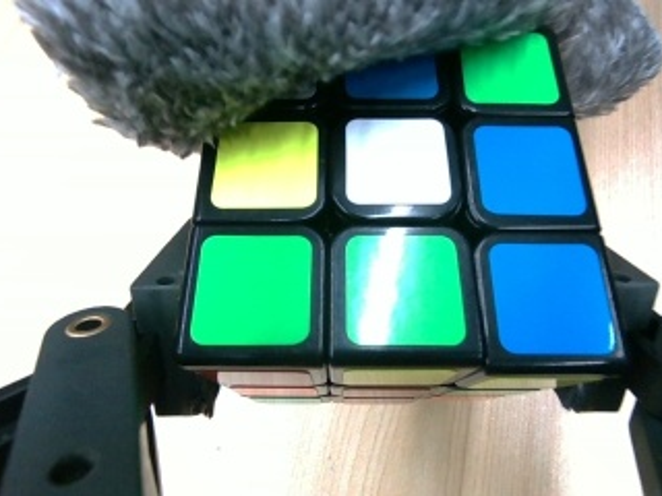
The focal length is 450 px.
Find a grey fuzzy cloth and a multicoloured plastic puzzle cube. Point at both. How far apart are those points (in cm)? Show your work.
Grey fuzzy cloth: at (174, 65), depth: about 7.5 cm
Multicoloured plastic puzzle cube: at (400, 282), depth: about 6.9 cm
Gap in the image plane: about 5.2 cm
Depth gap = 7.5 - 6.9 = 0.6 cm
Distance = sqrt(gap in the image plane^2 + depth gap^2) = sqrt(5.2^2 + 0.6^2) = 5.2 cm
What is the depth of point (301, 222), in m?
0.074
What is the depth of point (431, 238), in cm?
7.2
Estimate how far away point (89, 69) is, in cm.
6.6
